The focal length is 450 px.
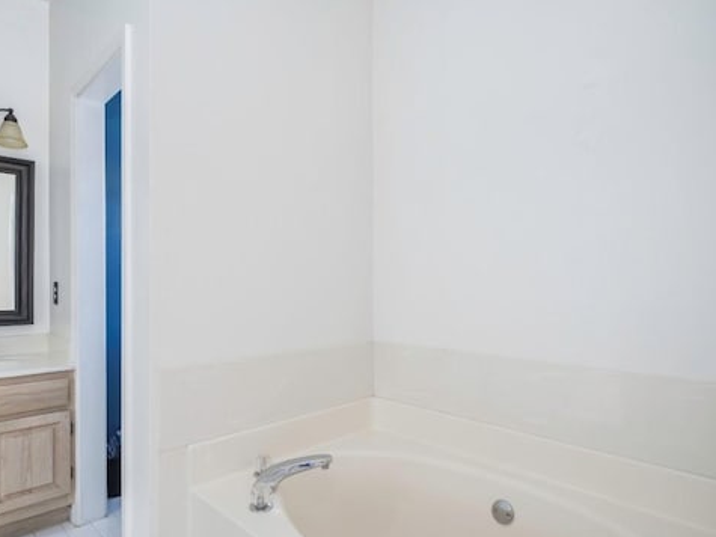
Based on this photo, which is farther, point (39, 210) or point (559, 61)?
point (39, 210)

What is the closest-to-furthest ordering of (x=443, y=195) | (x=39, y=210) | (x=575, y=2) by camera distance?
(x=575, y=2) → (x=443, y=195) → (x=39, y=210)

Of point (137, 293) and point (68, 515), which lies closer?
point (137, 293)

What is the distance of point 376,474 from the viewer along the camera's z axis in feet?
5.74

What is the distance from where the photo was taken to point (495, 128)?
1.73 meters

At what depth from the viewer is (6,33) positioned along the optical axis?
2283mm

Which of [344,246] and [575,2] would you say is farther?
[344,246]

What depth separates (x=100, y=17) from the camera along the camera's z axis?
5.77ft

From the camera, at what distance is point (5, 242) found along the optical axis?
2.24 meters

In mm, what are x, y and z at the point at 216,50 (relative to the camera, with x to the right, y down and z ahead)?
(-488, -743, 1552)

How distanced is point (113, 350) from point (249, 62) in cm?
170

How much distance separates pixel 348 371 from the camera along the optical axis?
1.99 metres

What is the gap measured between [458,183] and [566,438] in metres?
0.99

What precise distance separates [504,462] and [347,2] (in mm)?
1994

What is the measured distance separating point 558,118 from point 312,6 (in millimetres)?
1073

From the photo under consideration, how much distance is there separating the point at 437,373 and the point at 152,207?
1.25m

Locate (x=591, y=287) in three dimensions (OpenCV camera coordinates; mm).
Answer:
(745, 63, 1506)

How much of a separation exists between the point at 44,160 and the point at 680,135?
284 centimetres

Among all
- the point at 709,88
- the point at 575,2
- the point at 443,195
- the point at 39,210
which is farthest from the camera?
the point at 39,210

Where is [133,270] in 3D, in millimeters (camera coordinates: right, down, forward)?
(-738, 8, 1443)

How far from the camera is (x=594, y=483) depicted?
4.80 feet

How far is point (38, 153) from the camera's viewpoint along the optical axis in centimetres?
238

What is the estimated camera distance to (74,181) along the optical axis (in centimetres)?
210
